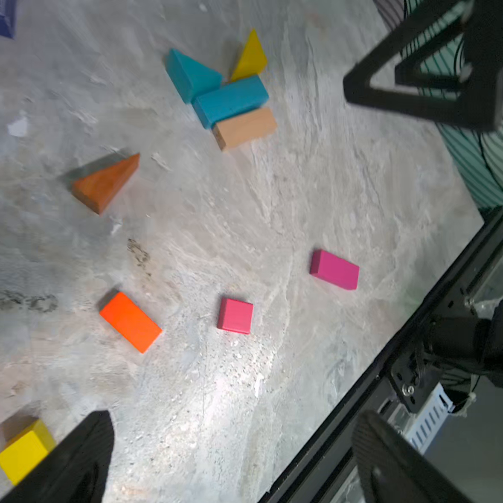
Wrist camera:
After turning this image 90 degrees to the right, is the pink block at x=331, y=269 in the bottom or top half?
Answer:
bottom
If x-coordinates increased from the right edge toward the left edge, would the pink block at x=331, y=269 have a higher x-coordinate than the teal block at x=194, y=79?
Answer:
no
